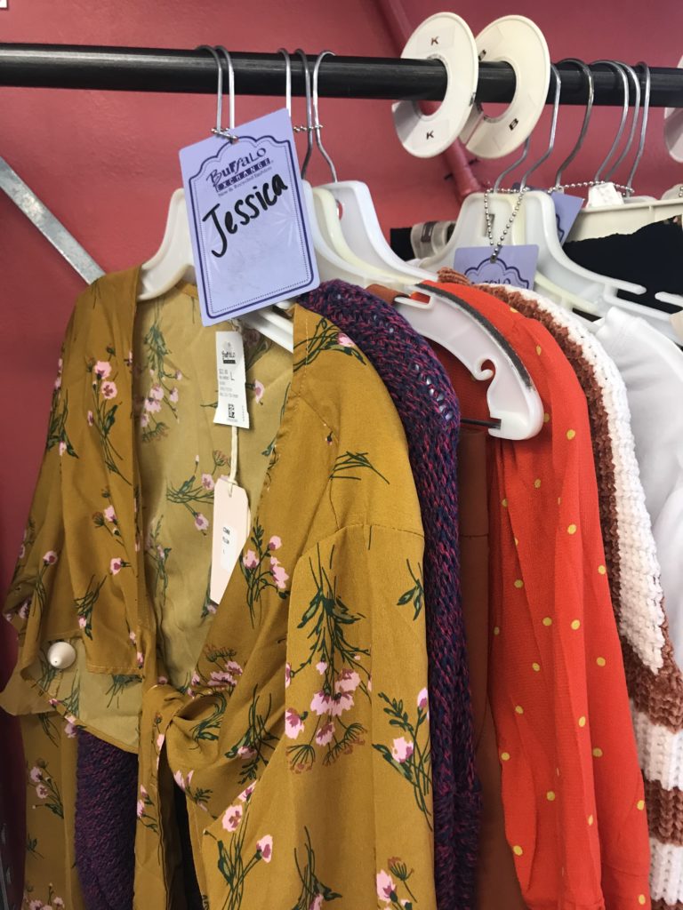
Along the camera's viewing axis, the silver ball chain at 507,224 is 691 mm out.
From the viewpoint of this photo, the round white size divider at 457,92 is 649 mm away.
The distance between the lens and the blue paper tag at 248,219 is 596 mm.
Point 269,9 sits 911 mm from the camera.
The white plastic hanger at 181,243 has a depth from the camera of 655 mm.
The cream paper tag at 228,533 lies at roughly 673 mm from the camera.
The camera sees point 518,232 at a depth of 686 mm.
